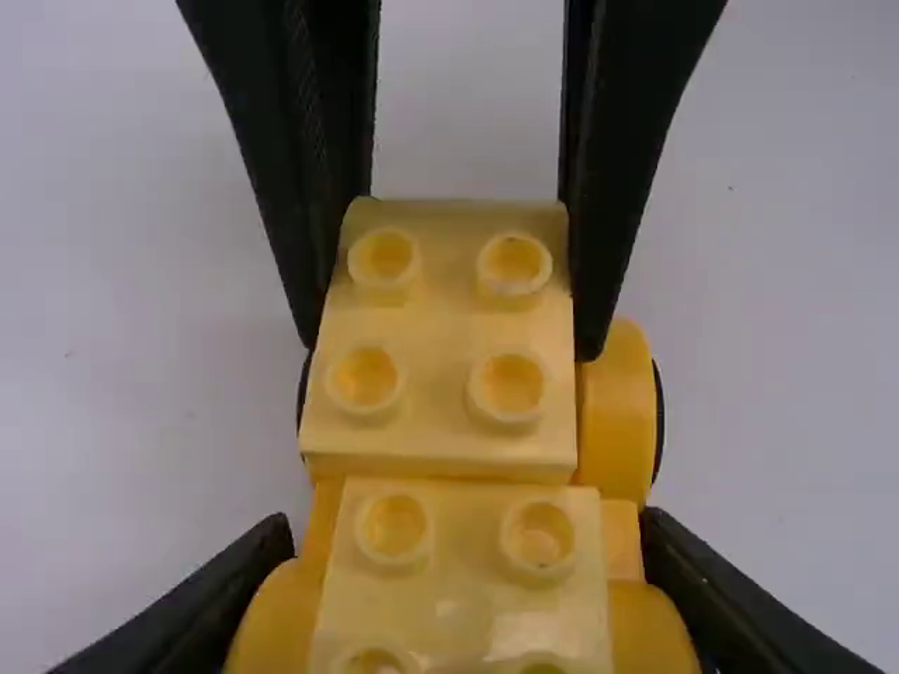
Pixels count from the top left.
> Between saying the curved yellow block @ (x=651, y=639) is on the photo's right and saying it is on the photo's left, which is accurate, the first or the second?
the first
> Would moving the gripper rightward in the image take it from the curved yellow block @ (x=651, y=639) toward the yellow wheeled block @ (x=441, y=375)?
no
